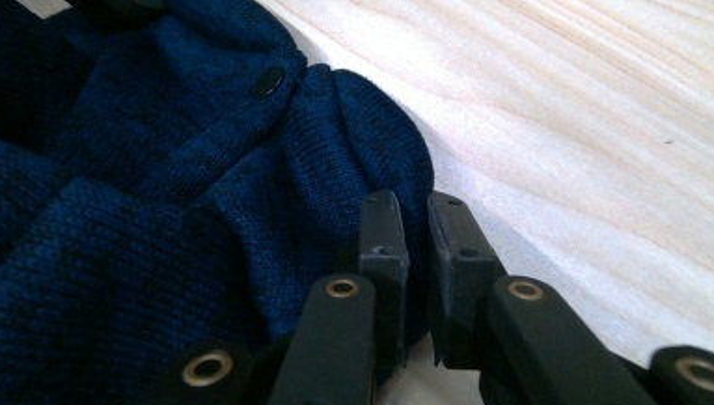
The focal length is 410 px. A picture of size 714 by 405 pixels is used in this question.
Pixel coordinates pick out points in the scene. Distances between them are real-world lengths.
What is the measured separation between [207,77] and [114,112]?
0.028m

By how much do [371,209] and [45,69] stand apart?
102mm

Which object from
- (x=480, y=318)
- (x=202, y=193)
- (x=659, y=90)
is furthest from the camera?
(x=659, y=90)

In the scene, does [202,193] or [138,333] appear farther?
[202,193]

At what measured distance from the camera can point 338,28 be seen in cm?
14.7

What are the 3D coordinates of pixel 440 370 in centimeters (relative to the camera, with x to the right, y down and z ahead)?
(2.2, 4.4, 10.7)

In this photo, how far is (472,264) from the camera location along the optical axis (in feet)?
0.236

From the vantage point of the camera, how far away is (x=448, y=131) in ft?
0.419

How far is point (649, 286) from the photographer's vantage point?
0.105 meters

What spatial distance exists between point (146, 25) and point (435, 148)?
0.340ft

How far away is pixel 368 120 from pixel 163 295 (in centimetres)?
6.2

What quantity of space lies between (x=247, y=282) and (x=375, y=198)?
0.035 m

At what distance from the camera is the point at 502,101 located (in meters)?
0.128

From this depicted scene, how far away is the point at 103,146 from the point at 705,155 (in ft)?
0.556

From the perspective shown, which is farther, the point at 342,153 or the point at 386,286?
the point at 342,153

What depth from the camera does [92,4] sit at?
0.391ft

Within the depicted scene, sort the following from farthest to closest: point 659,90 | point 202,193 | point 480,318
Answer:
point 659,90 → point 202,193 → point 480,318

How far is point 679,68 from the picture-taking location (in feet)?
0.403

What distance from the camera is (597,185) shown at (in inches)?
4.54

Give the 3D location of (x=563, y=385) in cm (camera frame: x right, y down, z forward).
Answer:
(2.5, 2.2, 4.8)

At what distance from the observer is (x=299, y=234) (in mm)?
98

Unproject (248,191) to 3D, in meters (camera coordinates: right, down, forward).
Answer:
(-0.025, -0.003, 0.094)
